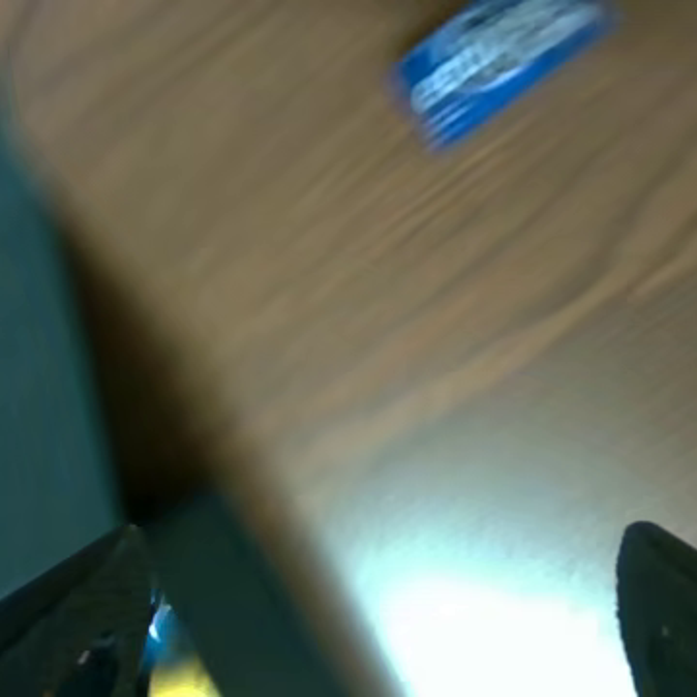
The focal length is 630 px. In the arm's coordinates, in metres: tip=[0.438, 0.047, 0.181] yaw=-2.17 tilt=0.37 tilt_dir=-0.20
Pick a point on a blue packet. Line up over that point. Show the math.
Blue packet: pixel (506, 41)
Going straight down, the gripper lands at: (439, 388)
Offset right in the image ≈ 0.025 m
Offset up in the image ≈ 0.139 m
Image right, in the arm's axes = (cos(yaw), sin(yaw)) = (cos(-2.17), sin(-2.17)) = (-0.564, -0.826)
Image up, in the arm's axes = (-sin(yaw), cos(yaw)) = (0.826, -0.564)
Move = offset right × image right + offset up × image up = 0.025 × (-0.564, -0.826) + 0.139 × (0.826, -0.564) = (0.101, -0.099) m
Target = tip + move = (0.438, 0.047) + (0.101, -0.099) = (0.539, -0.052) m
Length of the move = √(0.101² + (-0.099)²) = 0.141 m
Lined up before moving (within 0.02 m)? 0.141 ≥ 0.02, so no
